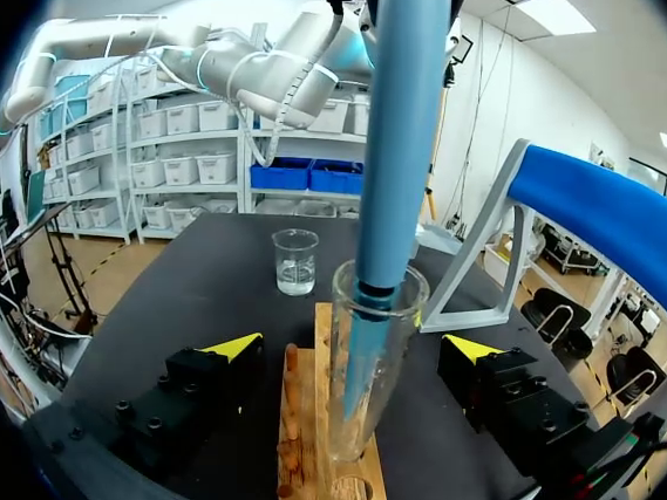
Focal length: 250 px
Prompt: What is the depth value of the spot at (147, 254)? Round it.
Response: 1.73 m.

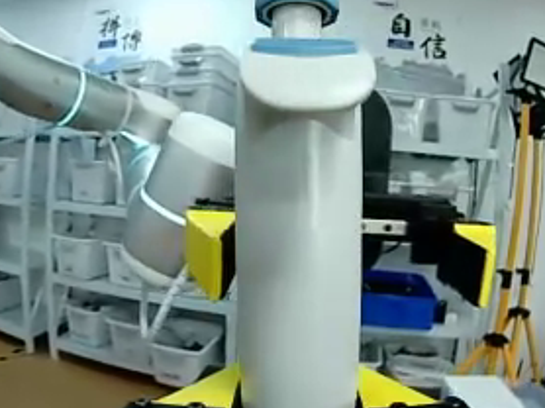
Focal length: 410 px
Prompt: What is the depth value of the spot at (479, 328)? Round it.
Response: 1.73 m.

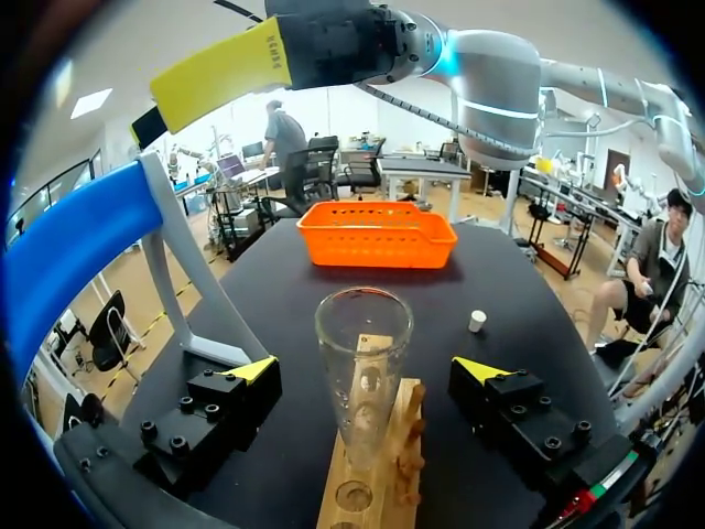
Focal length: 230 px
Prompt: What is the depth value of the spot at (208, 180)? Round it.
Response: 2.26 m.

